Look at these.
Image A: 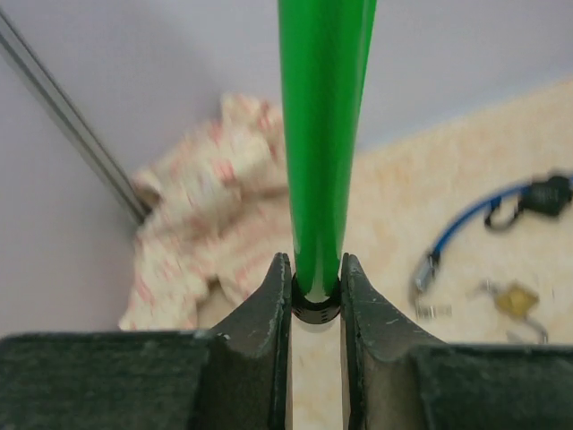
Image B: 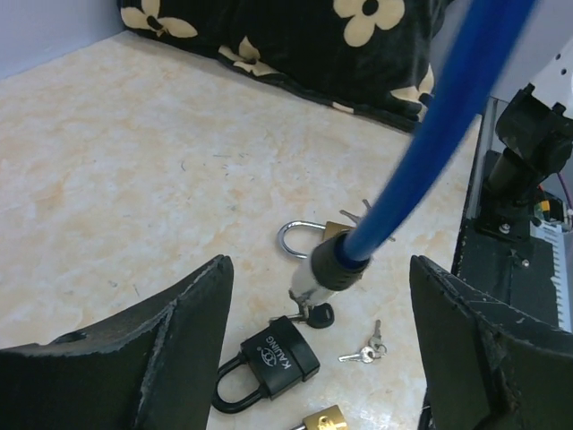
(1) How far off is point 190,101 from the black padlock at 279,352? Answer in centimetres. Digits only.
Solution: 44.9
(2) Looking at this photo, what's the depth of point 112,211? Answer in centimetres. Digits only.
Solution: 45.5
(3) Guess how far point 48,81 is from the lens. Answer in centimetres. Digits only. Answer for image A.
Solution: 62.8
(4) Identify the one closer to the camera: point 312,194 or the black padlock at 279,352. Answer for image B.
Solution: black padlock at 279,352
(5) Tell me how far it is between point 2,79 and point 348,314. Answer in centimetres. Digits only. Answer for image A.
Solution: 65.6
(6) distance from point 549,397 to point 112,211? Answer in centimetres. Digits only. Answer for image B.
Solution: 46.6
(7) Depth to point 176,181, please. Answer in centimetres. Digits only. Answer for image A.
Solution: 57.3
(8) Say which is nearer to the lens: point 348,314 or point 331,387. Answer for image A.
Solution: point 348,314
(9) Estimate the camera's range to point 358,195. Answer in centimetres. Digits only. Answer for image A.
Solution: 65.3
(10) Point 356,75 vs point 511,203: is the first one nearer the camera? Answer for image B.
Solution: no
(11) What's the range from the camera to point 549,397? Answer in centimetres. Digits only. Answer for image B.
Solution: 5.5
